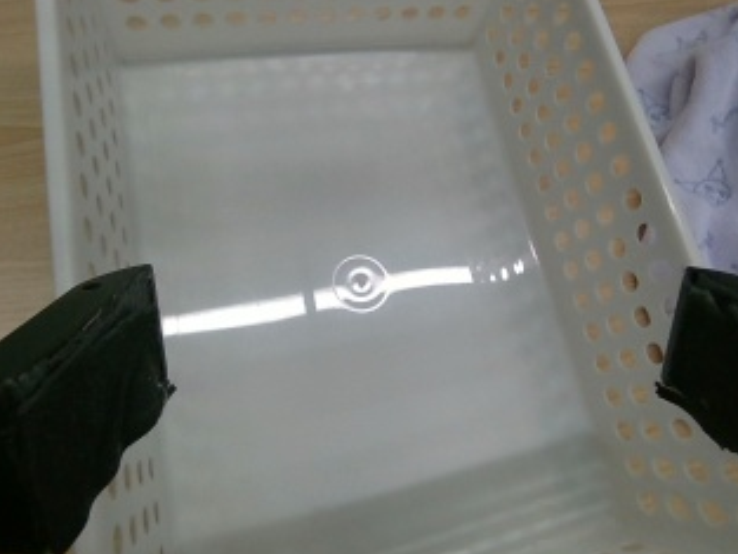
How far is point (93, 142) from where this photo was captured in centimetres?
17.8

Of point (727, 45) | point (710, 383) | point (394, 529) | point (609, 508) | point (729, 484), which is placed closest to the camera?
point (710, 383)

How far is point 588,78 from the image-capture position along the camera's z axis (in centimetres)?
21.8

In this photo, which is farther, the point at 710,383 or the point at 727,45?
the point at 727,45

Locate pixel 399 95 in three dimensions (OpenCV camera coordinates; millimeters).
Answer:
(16, -98, 276)

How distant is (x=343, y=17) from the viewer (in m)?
0.255

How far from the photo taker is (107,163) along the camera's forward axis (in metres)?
0.193

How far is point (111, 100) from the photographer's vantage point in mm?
219

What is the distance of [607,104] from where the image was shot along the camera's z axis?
211 millimetres

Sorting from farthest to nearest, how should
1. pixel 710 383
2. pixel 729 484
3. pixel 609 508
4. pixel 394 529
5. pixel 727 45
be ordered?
pixel 727 45 → pixel 609 508 → pixel 394 529 → pixel 729 484 → pixel 710 383

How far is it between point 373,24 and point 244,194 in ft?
0.371

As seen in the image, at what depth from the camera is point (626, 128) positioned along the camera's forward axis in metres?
0.204

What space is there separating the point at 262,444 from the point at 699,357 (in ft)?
0.563

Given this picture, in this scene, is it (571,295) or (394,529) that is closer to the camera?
(394,529)

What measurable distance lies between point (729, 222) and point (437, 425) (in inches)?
7.27

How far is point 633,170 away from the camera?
0.666ft

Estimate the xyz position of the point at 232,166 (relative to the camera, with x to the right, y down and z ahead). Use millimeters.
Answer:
(-66, -53, 244)

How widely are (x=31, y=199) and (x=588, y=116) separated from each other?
0.245m

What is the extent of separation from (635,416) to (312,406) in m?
0.138

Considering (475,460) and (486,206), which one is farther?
(486,206)

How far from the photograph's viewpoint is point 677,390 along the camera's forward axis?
8.7 centimetres

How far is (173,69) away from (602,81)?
19.9 cm

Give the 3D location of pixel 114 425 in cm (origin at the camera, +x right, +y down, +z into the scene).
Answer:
(-3.6, 2.1, 7.2)
